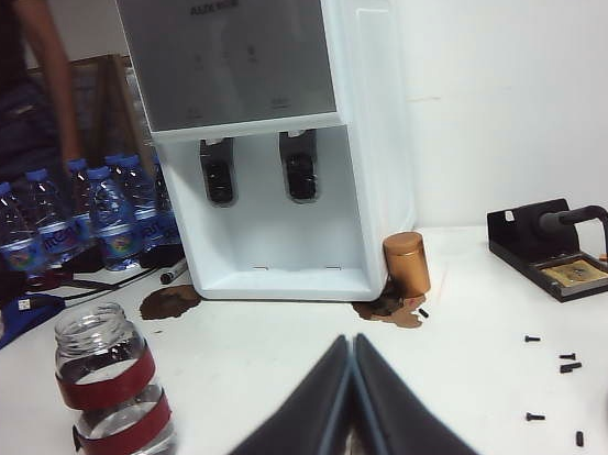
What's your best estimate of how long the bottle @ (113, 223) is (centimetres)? I'd put the bottle @ (113, 223) at 16 centimetres.
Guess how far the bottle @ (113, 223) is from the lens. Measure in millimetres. The depth is 787 millimetres.
